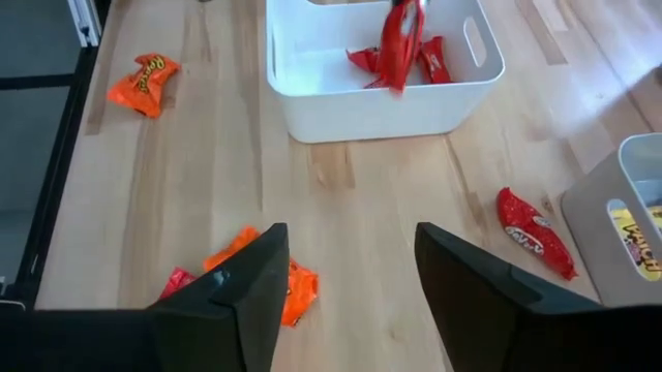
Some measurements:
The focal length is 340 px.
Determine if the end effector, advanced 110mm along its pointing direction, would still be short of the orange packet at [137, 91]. Yep
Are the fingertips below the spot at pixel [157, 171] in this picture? Yep.
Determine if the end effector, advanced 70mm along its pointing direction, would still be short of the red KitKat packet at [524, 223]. Yep
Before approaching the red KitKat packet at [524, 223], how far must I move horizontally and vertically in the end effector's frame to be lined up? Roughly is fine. Go 152mm right and 75mm down.
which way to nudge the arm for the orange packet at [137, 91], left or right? It's left for the orange packet at [137, 91].
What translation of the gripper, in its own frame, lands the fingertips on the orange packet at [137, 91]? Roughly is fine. Shift 206mm left, 24mm up and 254mm forward.
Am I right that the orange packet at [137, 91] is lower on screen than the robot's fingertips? Nope.
